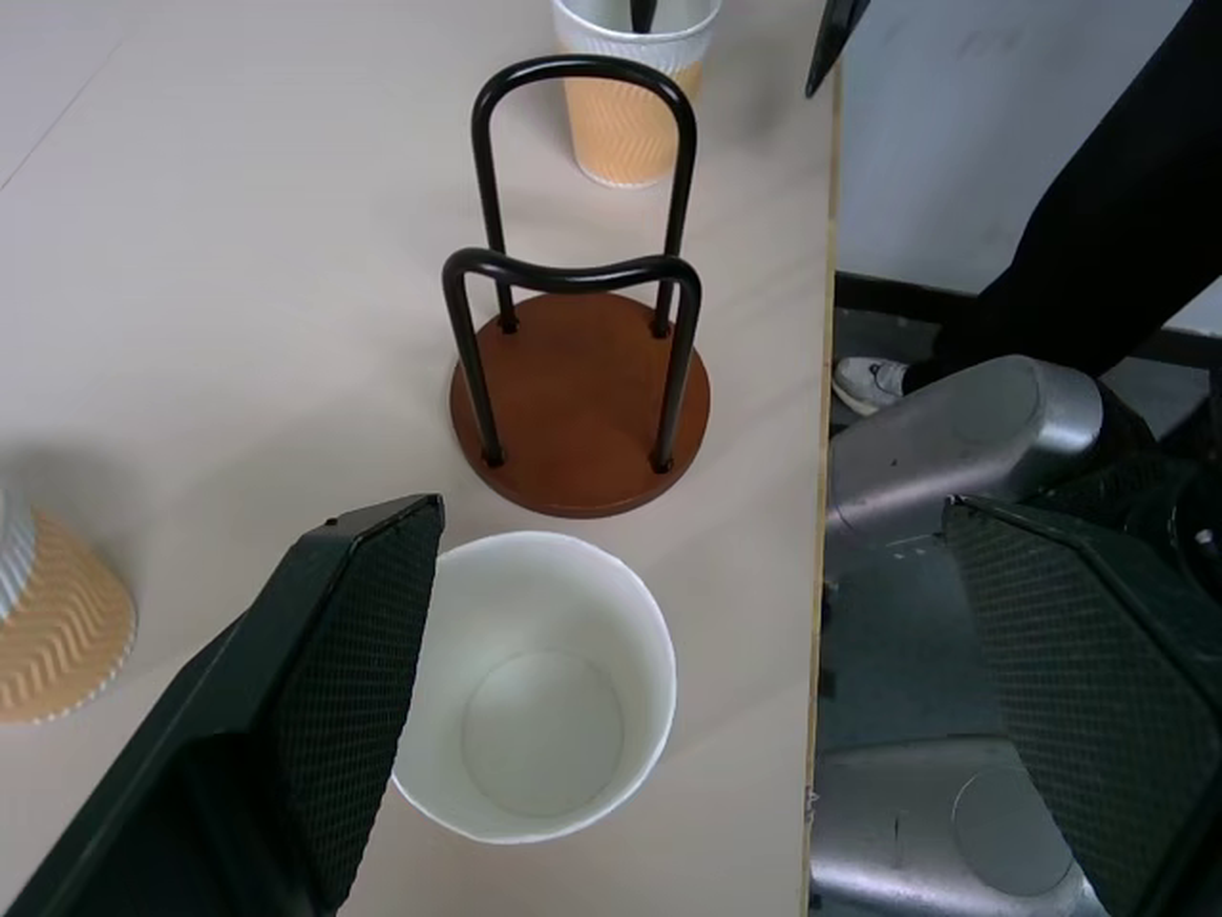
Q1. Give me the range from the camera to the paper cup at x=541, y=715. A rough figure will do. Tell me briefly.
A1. Somewhere near 254 millimetres.

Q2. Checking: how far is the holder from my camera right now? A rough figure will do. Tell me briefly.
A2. Maybe 311 millimetres.

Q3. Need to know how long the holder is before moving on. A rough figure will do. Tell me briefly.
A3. close to 155 millimetres

